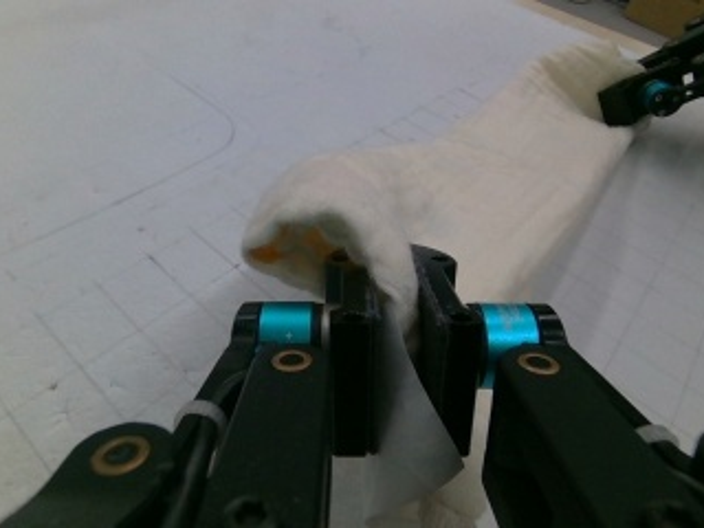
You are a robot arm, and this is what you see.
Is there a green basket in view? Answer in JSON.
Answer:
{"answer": false}
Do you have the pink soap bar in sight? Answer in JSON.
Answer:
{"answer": false}
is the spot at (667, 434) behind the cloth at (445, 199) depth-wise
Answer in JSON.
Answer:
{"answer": false}
